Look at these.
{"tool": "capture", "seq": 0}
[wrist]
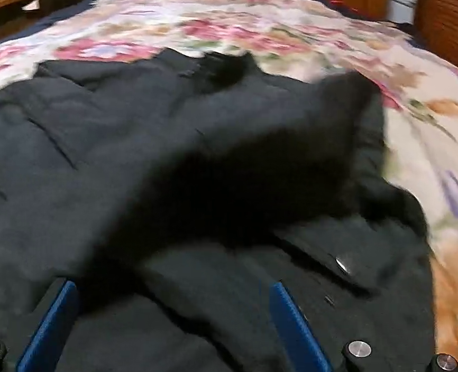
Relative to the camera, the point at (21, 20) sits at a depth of one hundred twenty-nine centimetres.
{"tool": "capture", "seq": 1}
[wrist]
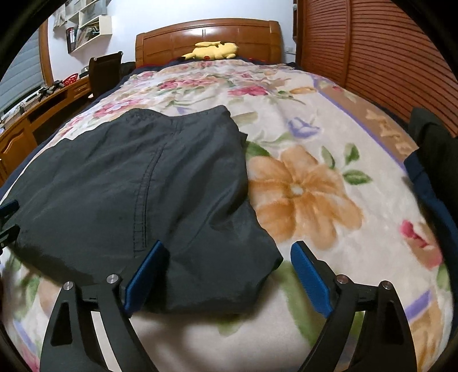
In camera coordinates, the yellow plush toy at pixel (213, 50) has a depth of one hundred twenty-five centimetres.
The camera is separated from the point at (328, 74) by seventy-eight centimetres.
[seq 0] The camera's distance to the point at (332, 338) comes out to eight centimetres.
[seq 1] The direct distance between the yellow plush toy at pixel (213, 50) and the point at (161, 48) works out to fifty-six centimetres.
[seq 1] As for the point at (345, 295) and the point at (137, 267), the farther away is the point at (137, 267).
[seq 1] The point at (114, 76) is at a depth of one hundred eight centimetres.
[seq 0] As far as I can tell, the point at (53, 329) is eight centimetres from the camera.
